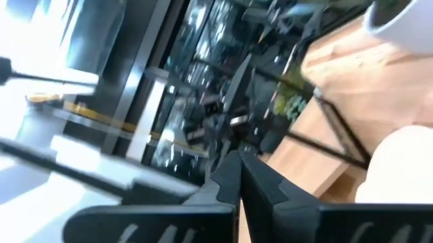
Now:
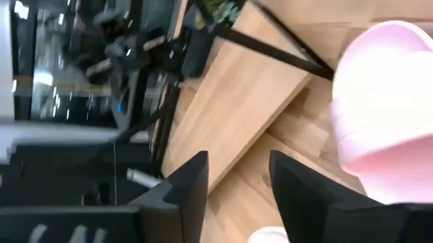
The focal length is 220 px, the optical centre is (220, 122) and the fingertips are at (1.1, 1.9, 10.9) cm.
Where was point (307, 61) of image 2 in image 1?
[344, 153]
